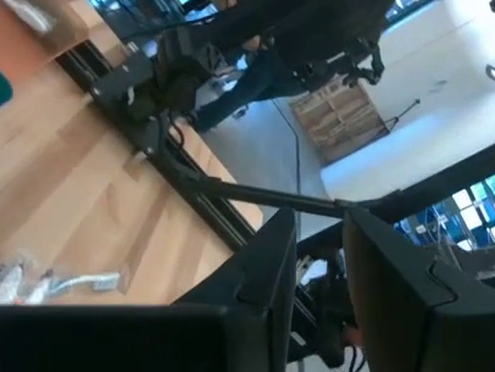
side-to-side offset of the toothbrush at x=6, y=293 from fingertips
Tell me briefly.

Measured left/right from the fingertips, the toothbrush at x=6, y=293 sits 240 mm left.

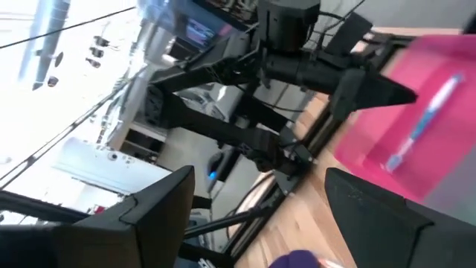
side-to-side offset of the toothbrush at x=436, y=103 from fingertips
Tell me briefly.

Measured left/right from the fingertips, the toothbrush at x=436, y=103 sits 316 mm right.

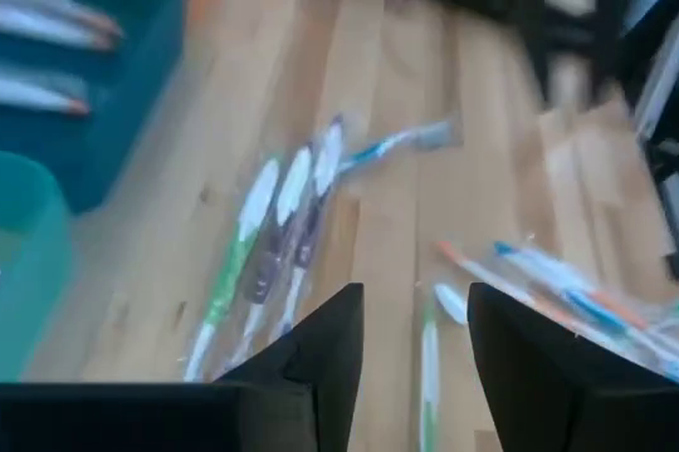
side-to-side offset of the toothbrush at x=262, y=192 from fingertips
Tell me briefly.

Measured left/right from the fingertips, the toothbrush at x=262, y=192 sits 89 mm left.

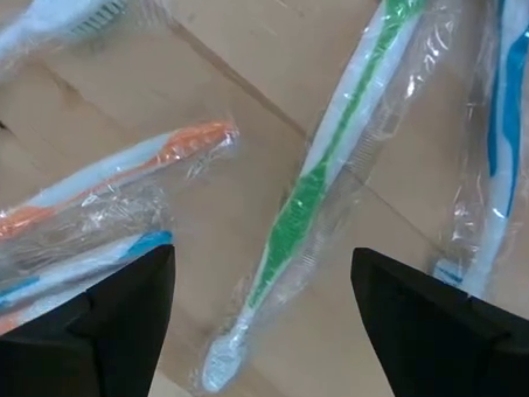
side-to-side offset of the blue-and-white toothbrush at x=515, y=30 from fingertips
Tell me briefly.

Measured left/right from the fingertips, the blue-and-white toothbrush at x=515, y=30 sits 68 mm right.

